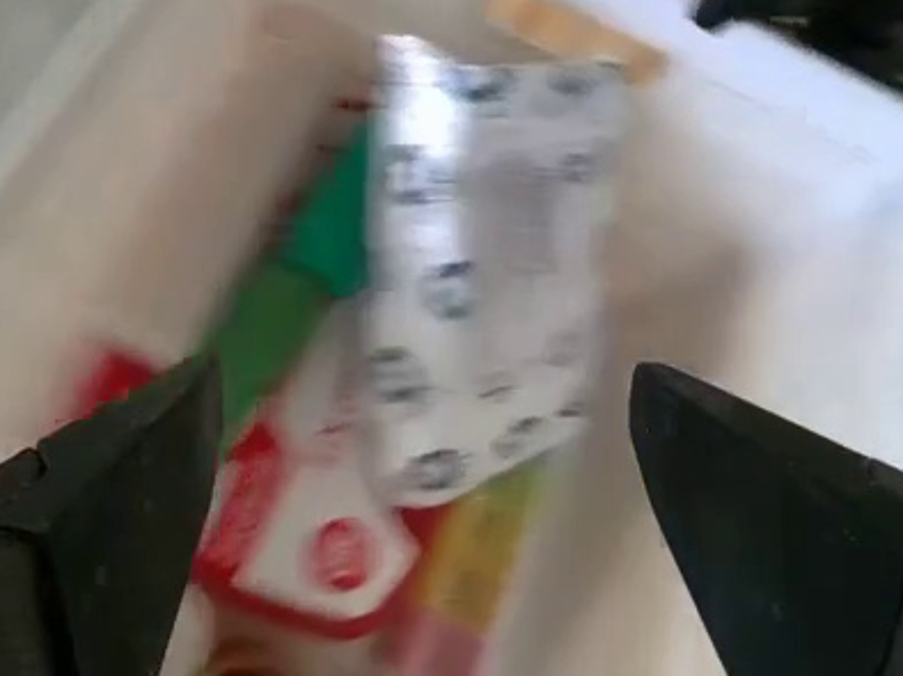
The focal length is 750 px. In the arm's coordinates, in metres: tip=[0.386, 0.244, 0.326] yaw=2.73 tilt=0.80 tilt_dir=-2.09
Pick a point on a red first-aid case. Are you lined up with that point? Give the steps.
Red first-aid case: pixel (301, 541)
Where the gripper would land if it went straight down: (339, 544)
Offset right in the image ≈ -0.017 m
Offset up in the image ≈ 0.000 m
Image right, in the arm's axes = (cos(yaw), sin(yaw)) = (cos(2.73), sin(2.73)) = (-0.916, 0.400)
Image up, in the arm's axes = (-sin(yaw), cos(yaw)) = (-0.400, -0.916)
Move = offset right × image right + offset up × image up = -0.017 × (-0.916, 0.400) + 0.000 × (-0.400, -0.916) = (0.016, -0.007) m
Target = tip + move = (0.386, 0.244) + (0.016, -0.007) = (0.402, 0.237) m
Distance to move = √(0.016² + (-0.007)²) = 0.017 m
Lined up (within 0.02 m)? 0.017 < 0.02, so yes
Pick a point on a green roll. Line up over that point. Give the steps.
Green roll: pixel (287, 287)
Where the gripper would land if it went straight down: (339, 544)
Offset right in the image ≈ -0.027 m
Offset up in the image ≈ 0.103 m
Image right, in the arm's axes = (cos(yaw), sin(yaw)) = (cos(2.73), sin(2.73)) = (-0.916, 0.400)
Image up, in the arm's axes = (-sin(yaw), cos(yaw)) = (-0.400, -0.916)
Move = offset right × image right + offset up × image up = -0.027 × (-0.916, 0.400) + 0.103 × (-0.400, -0.916) = (-0.016, -0.105) m
Target = tip + move = (0.386, 0.244) + (-0.016, -0.105) = (0.370, 0.139) m
Distance to move = √((-0.016)² + (-0.105)²) = 0.106 m
Lined up already (within 0.02 m)? 0.106 ≥ 0.02, so no
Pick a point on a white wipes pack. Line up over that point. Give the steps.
White wipes pack: pixel (493, 264)
Where the gripper would land if it went straight down: (339, 544)
Offset right in the image ≈ 0.055 m
Offset up in the image ≈ 0.099 m
Image right, in the arm's axes = (cos(yaw), sin(yaw)) = (cos(2.73), sin(2.73)) = (-0.916, 0.400)
Image up, in the arm's axes = (-sin(yaw), cos(yaw)) = (-0.400, -0.916)
Move = offset right × image right + offset up × image up = 0.055 × (-0.916, 0.400) + 0.099 × (-0.400, -0.916) = (-0.090, -0.069) m
Target = tip + move = (0.386, 0.244) + (-0.090, -0.069) = (0.296, 0.175) m
Distance to move = √((-0.090)² + (-0.069)²) = 0.113 m
Lined up already (within 0.02 m)? 0.113 ≥ 0.02, so no
